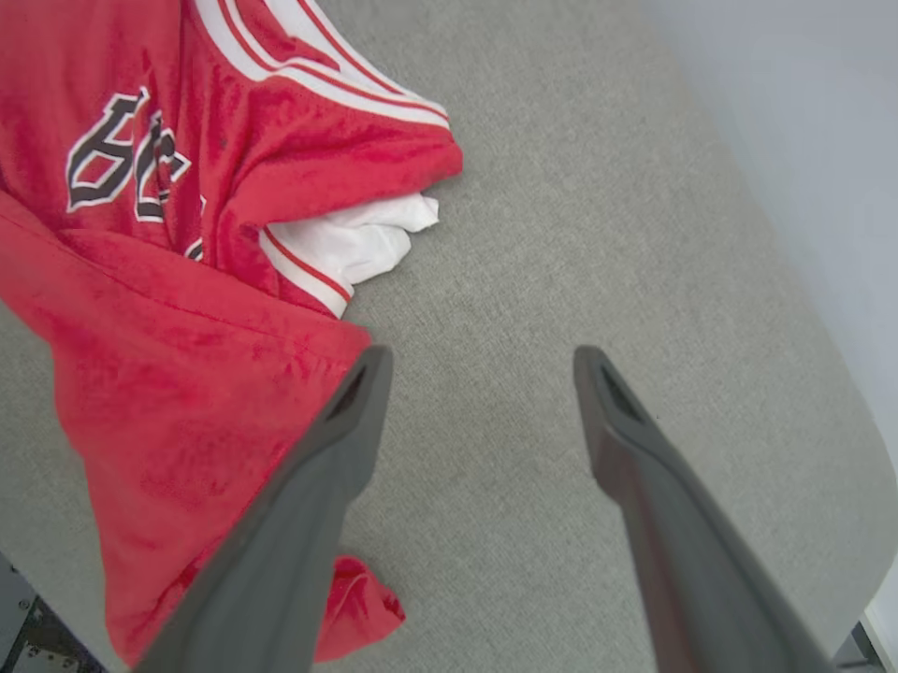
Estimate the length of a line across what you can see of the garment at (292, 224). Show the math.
Physical size ≈ 20.9 cm
Edge pixels: (29, 326), (460, 160)
Apparent size = √((460 - 29)² + (326 - 160)²) = 462 px
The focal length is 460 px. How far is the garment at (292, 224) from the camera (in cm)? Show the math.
Depth = focal length · physical size / apparent size = 460 · 20.9 / 462 = 20.8 cm
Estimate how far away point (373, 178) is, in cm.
22.2
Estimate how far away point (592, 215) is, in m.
0.284
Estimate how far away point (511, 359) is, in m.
0.261
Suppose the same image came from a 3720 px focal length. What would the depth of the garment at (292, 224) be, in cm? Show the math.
Depth = focal length · physical size / apparent size = 3720 · 20.9 / 462 = 168.3 cm
